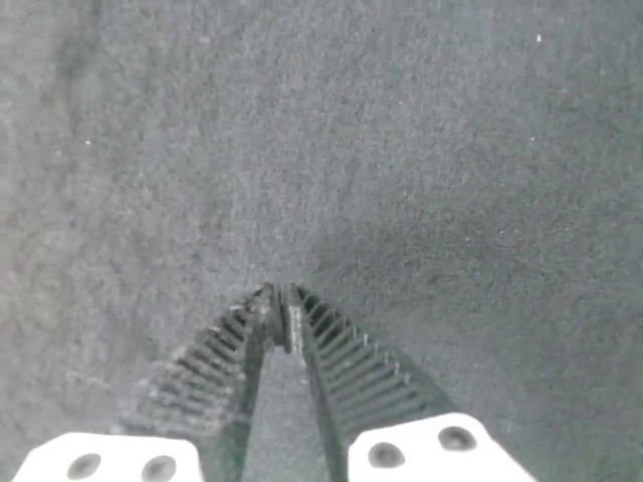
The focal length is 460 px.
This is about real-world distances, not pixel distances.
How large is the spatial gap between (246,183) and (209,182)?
11 mm

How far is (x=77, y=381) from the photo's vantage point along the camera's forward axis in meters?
0.143

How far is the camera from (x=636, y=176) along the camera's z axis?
0.455 ft

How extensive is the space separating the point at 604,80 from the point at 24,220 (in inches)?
6.87

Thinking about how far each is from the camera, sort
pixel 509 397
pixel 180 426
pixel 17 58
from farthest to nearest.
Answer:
pixel 509 397 → pixel 17 58 → pixel 180 426

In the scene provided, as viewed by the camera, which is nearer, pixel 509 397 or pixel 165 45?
pixel 165 45

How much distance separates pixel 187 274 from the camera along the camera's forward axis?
0.139 m

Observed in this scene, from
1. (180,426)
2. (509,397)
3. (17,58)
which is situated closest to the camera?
(180,426)

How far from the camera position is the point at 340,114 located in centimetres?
13.2

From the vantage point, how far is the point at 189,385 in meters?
0.090

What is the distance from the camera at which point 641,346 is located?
0.484ft

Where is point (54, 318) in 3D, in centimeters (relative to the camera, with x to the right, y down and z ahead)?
(-7.9, 2.6, 13.9)

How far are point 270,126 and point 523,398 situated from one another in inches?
4.65

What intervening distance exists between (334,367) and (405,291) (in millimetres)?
53

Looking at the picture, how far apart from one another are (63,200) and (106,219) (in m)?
0.013

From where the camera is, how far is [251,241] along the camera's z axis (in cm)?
13.8

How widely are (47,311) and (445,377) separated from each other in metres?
0.125

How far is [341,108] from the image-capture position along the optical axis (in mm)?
132

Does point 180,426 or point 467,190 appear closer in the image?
point 180,426

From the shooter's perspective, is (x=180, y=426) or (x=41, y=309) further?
(x=41, y=309)

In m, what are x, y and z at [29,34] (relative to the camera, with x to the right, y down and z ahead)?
(-0.079, -0.055, 0.126)

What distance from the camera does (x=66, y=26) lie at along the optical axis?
126 mm

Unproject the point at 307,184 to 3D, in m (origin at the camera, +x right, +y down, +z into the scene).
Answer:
(-0.002, -0.014, 0.135)
